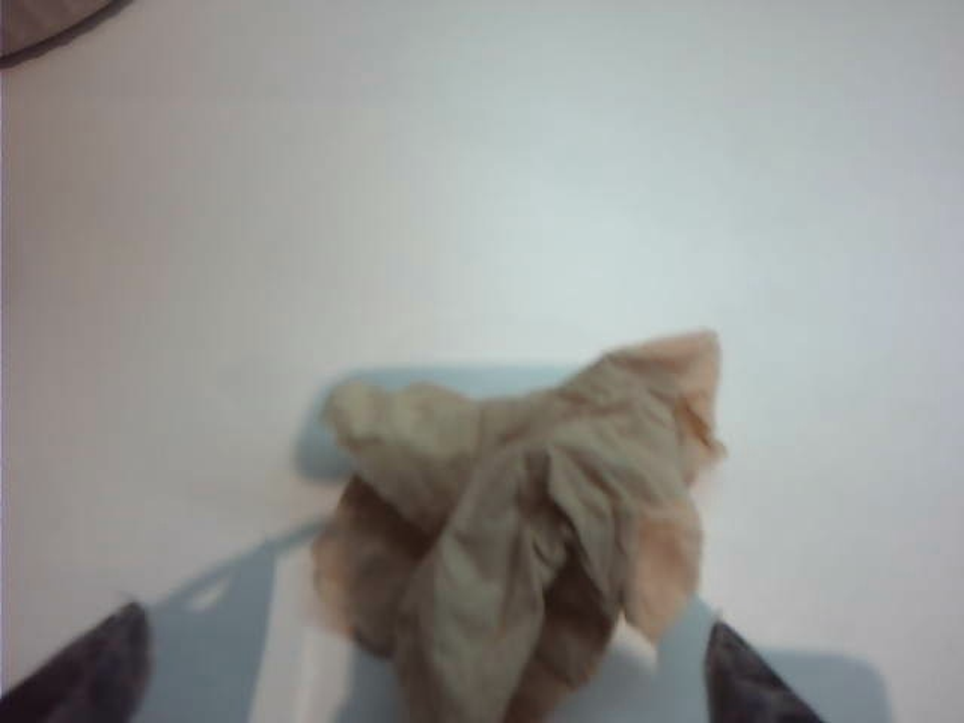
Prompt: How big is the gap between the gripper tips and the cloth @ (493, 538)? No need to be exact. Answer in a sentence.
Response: Distance from the claw tips to the cloth @ (493, 538) is estimated at 2 cm.

